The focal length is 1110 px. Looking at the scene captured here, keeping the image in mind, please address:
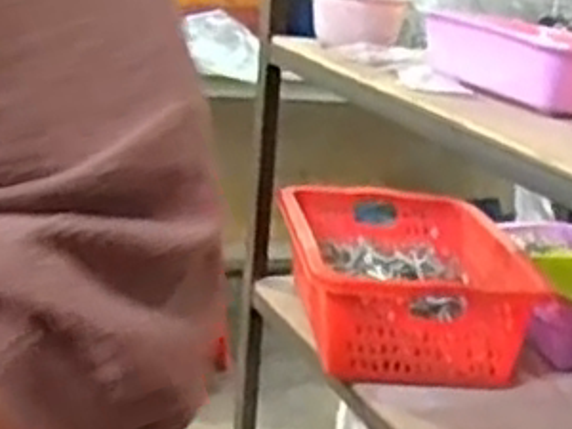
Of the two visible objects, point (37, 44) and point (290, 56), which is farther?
point (290, 56)

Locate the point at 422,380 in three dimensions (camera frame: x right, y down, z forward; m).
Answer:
(0.170, 0.207, 1.376)

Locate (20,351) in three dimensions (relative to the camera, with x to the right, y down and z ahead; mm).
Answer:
(-75, 39, 325)

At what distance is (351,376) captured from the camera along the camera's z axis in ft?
4.51

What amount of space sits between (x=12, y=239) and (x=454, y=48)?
1.16 metres

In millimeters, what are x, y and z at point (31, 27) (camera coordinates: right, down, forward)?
(-74, -55, 343)

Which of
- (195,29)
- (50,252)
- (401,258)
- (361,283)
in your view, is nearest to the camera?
(50,252)

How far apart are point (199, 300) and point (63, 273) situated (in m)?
0.07

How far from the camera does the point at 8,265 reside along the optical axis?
0.32 meters

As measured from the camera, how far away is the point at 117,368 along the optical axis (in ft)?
1.11

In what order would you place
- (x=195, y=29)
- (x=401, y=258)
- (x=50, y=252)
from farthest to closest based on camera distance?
(x=195, y=29) > (x=401, y=258) > (x=50, y=252)

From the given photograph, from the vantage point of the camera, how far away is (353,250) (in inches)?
62.86

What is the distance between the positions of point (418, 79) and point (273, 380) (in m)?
1.41

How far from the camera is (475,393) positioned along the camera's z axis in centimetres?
137.9

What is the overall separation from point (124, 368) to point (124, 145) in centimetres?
6.7

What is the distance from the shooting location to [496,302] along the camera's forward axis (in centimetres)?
135.8

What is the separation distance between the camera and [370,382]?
1379 mm

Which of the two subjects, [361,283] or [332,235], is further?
[332,235]

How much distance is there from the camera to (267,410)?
2.60m

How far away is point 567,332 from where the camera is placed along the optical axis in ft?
4.83

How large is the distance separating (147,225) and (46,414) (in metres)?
0.06

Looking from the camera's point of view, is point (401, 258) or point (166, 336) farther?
point (401, 258)

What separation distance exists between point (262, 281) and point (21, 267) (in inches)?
54.99
